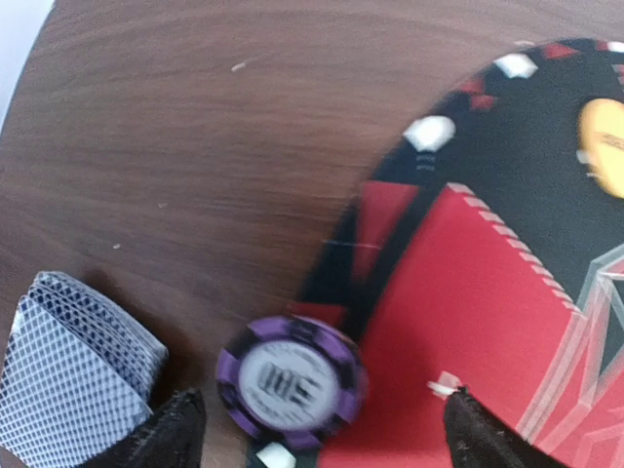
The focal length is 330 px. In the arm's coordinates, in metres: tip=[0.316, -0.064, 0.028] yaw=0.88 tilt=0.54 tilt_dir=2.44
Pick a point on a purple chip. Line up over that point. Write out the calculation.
Purple chip: pixel (291, 382)
Going straight down, the gripper lands at: (324, 411)
Gap right in the image ≈ -0.009 m
Gap up in the image ≈ 0.012 m
Image right, in the arm's axes = (cos(yaw), sin(yaw)) = (cos(0.88), sin(0.88)) = (0.637, 0.771)
Image up, in the arm's axes = (-sin(yaw), cos(yaw)) = (-0.771, 0.637)
Move = gap right × image right + gap up × image up = -0.009 × (0.637, 0.771) + 0.012 × (-0.771, 0.637) = (-0.015, 0.001) m
Goal = tip + move = (0.316, -0.064) + (-0.015, 0.001) = (0.301, -0.063) m
Length of the move = √((-0.015)² + 0.001²) = 0.015 m
Lined up before the move (within 0.02 m)? 0.015 < 0.02, so yes
